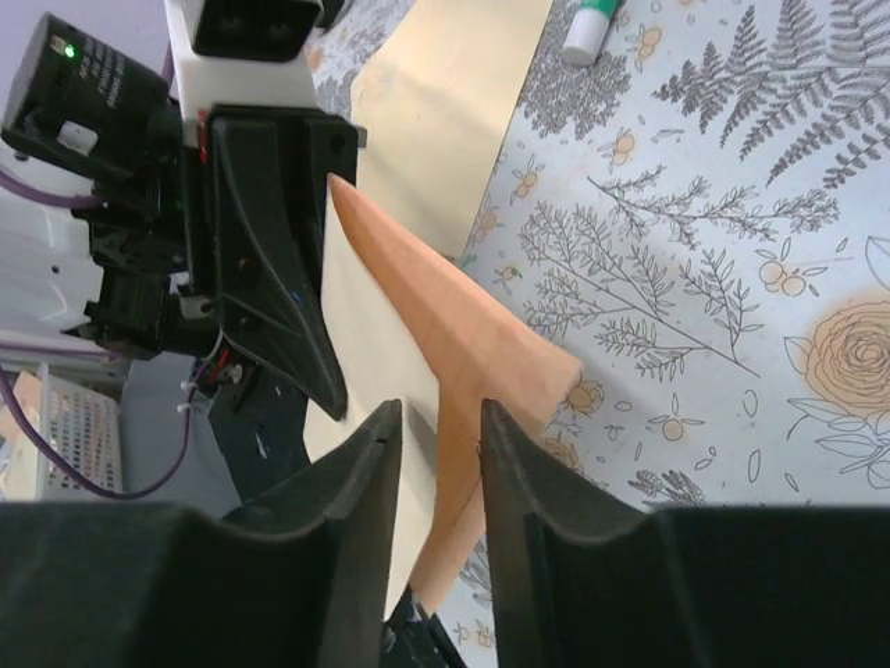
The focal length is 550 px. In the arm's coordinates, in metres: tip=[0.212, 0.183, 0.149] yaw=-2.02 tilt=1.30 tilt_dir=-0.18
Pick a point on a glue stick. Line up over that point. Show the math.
Glue stick: at (586, 38)
Where the gripper would land: (655, 453)
Error right in the image ≈ -0.003 m
Error up in the image ≈ 0.225 m
Image right, in the arm's axes = (cos(yaw), sin(yaw)) = (cos(-2.02), sin(-2.02)) = (-0.434, -0.901)
Image up, in the arm's axes = (-sin(yaw), cos(yaw)) = (0.901, -0.434)
Move = error right · image right + error up · image up = -0.003 · (-0.434, -0.901) + 0.225 · (0.901, -0.434) = (0.204, -0.095) m
Goal = tip + move = (0.212, 0.183) + (0.204, -0.095) = (0.416, 0.088) m
Distance to move = √(0.204² + (-0.095)²) = 0.225 m
Lined up to begin with (within 0.02 m)? 0.225 ≥ 0.02, so no
